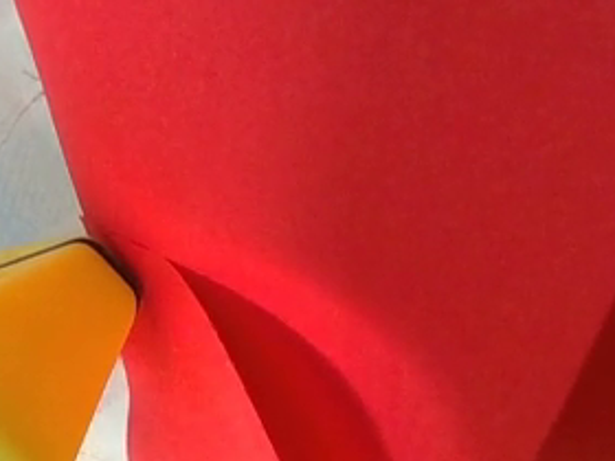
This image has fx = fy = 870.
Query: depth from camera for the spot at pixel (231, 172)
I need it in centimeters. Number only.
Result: 9.8
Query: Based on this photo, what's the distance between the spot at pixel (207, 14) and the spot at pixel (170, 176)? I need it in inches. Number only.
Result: 1.1
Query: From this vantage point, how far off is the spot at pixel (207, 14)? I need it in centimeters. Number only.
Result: 8.7
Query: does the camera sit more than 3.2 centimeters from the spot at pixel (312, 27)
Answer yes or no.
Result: yes
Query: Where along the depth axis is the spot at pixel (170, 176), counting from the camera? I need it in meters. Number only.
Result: 0.109
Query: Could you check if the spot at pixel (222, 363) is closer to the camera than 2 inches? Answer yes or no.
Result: no
